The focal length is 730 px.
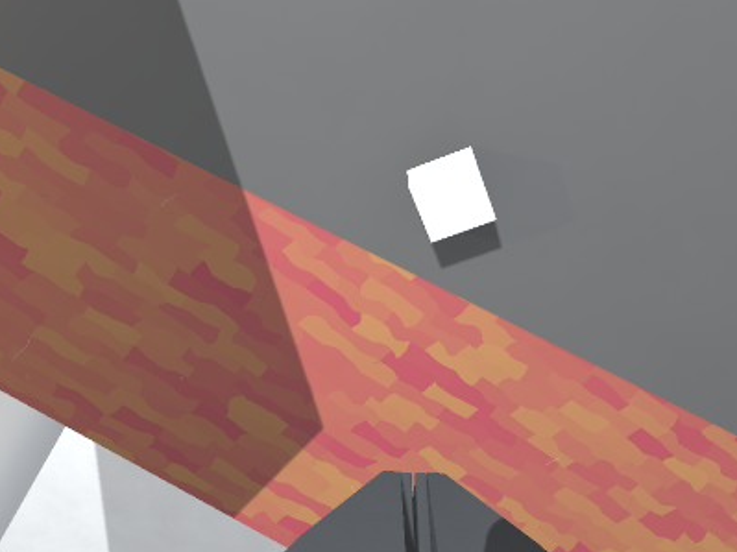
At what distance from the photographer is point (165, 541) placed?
1.78 m

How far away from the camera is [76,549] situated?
180.1 cm

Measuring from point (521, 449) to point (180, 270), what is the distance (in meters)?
0.21

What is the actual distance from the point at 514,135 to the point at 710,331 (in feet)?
0.49

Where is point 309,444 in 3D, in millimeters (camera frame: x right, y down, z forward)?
(-33, 94, 411)

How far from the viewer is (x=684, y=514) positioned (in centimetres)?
43.2

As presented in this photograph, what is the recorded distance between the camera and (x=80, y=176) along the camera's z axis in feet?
1.10

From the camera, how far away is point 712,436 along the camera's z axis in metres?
0.40

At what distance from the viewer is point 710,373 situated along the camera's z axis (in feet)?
1.26

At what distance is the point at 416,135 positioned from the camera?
12.74 inches

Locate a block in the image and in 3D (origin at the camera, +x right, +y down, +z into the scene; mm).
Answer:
(451, 194), at (36, -35, 314)

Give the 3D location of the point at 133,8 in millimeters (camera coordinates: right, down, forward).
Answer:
(-96, -110, 299)

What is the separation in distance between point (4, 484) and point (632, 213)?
0.52 metres

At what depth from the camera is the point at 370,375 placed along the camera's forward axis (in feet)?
1.27

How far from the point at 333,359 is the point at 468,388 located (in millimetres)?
74
